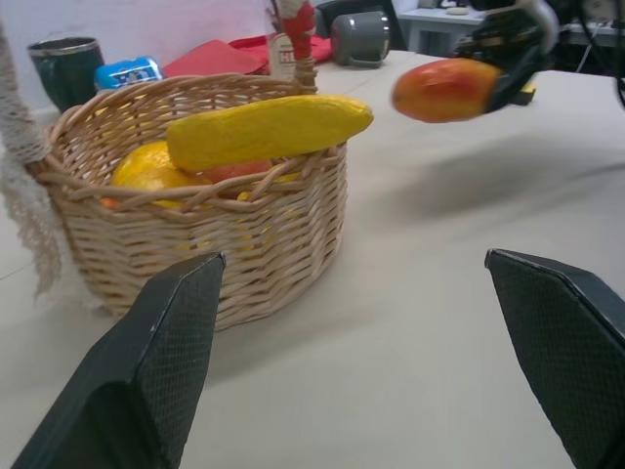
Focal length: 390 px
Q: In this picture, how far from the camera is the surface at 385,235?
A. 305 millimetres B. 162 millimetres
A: A. 305 millimetres
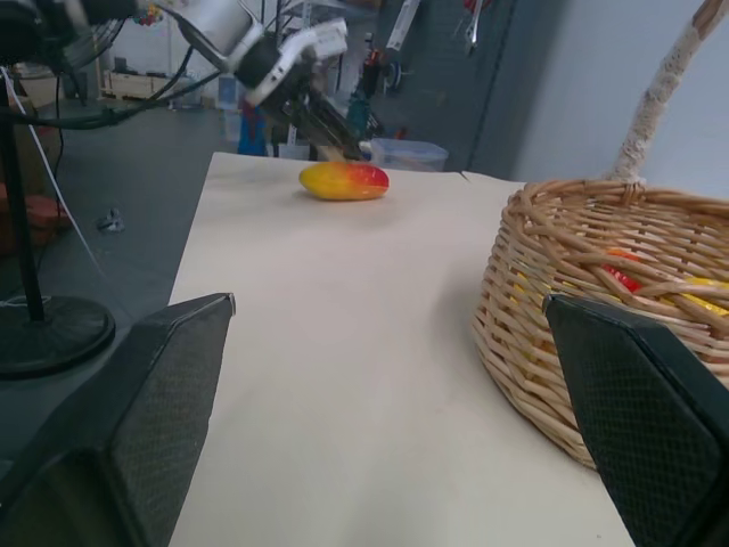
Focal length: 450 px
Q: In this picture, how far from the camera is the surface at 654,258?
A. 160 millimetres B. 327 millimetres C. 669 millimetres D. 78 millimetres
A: B. 327 millimetres
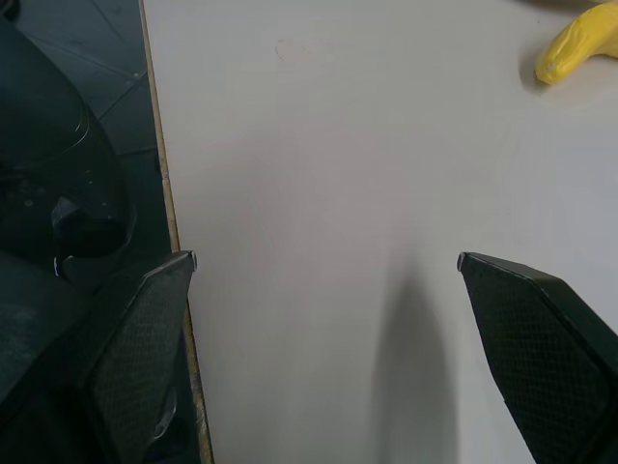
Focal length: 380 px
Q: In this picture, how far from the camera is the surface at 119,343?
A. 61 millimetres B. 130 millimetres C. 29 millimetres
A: A. 61 millimetres
